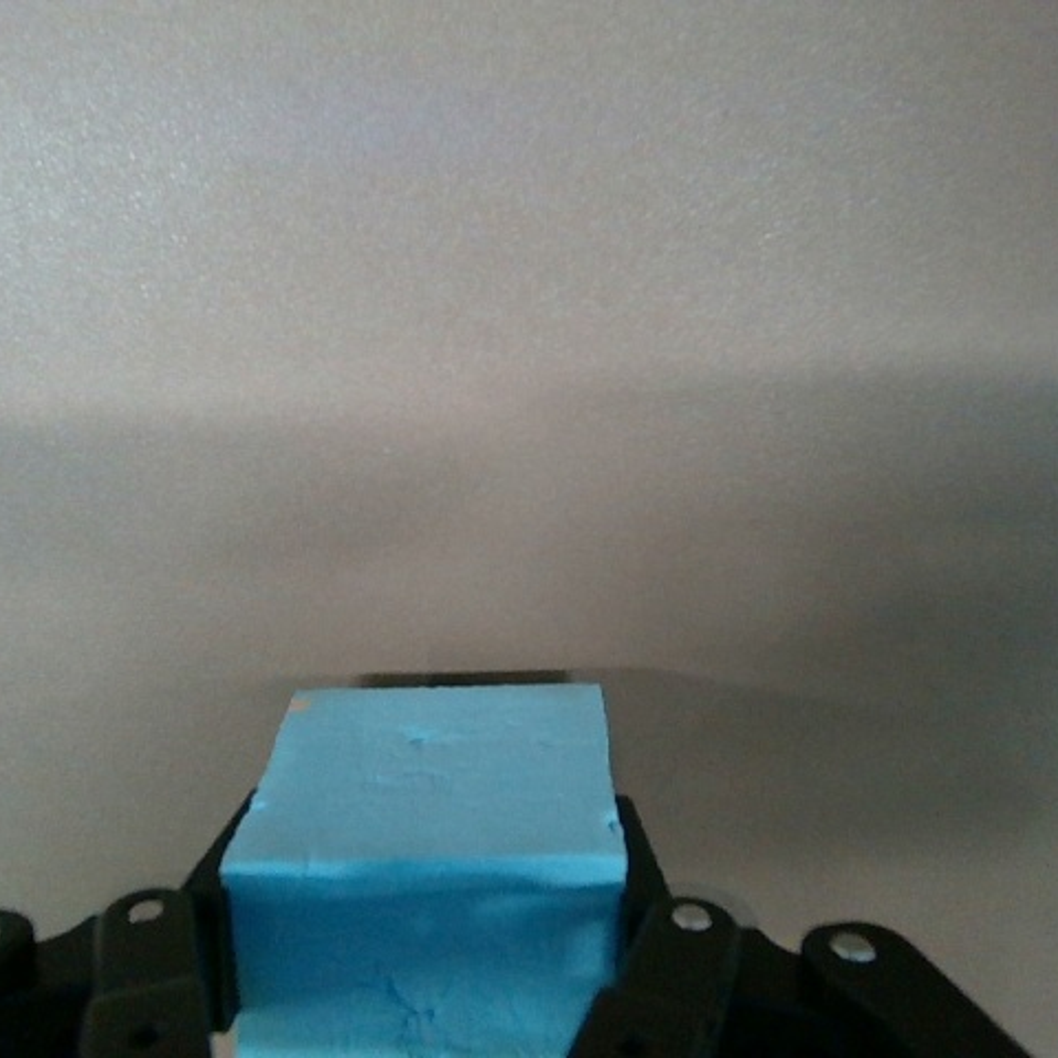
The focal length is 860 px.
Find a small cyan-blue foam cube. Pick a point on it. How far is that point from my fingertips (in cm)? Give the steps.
Where the fingertips would meet: at (440, 861), depth ~ 16.4 cm
Small cyan-blue foam cube: at (426, 865), depth ~ 12.1 cm
Forward = object depth - fingertip depth = 12.1 - 16.4 = -4.3 cm
Right of the fingertips ~ 0.1 cm
Down from the fingertips ~ -1.6 cm
Total distance = sqrt(forward**2 + right**2 + down**2) = sqrt((-4.3)**2 + 0.1**2 + (-1.6)**2) = 4.6 cm
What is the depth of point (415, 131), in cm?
16.0
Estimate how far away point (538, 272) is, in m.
0.166
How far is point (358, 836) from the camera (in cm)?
12.7
